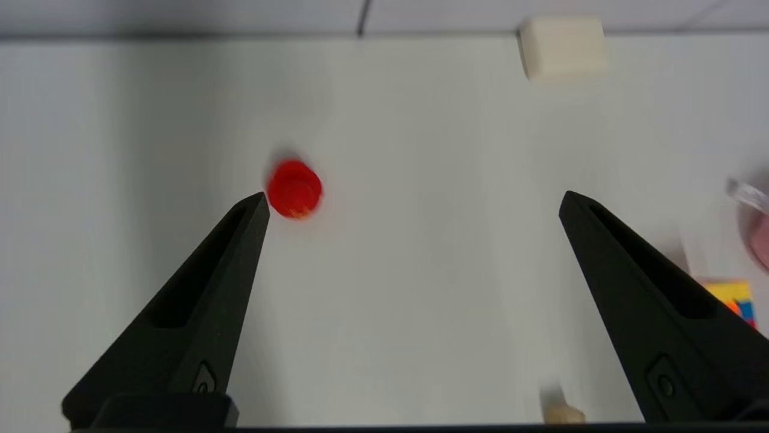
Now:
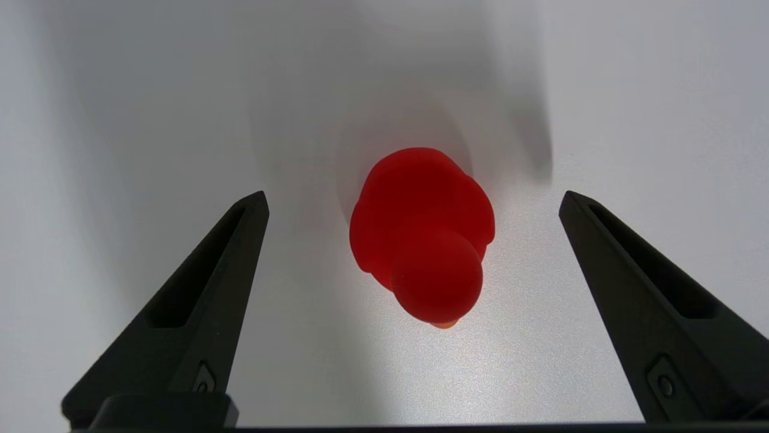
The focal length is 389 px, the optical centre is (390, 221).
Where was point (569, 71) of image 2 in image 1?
[358, 147]
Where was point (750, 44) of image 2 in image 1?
[422, 142]
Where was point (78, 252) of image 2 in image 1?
[145, 209]
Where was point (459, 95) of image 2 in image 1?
[317, 154]
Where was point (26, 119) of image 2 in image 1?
[139, 153]
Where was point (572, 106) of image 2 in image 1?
[361, 159]
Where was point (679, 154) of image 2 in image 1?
[405, 178]
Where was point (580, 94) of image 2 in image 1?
[363, 155]
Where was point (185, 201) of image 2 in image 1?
[200, 189]
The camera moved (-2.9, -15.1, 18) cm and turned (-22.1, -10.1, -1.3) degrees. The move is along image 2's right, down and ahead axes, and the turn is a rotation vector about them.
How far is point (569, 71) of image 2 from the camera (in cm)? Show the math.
In image 1: (358, 147)
Lens distortion: small
With the camera's turn undone = (358, 147) rotated by (22.1, 10.1, 1.3) degrees = (432, -31)
Parallax in x = 432 - 569 = -137 px
Pixels from centre = 432 - 390 = 42 px
Depth = (focal length * move right - pixels from centre * move ahead) / parallax = (389 * (-2.9) - 42 * 18) / (-137) = (-1128.1 - 756) / (-137) = -1884.1 / (-137) = 13.8 cm
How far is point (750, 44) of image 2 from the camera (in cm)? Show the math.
In image 1: (422, 142)
Lens distortion: small
With the camera's turn undone = (422, 142) rotated by (22.1, 10.1, 1.3) degrees = (510, -42)
Parallax in x = 510 - 750 = -240 px
Pixels from centre = 510 - 390 = 120 px
Depth = (focal length * move right - pixels from centre * move ahead) / parallax = (389 * (-2.9) - 120 * 18) / (-240) = (-1128.1 - 2160) / (-240) = -3288.1 / (-240) = 13.7 cm
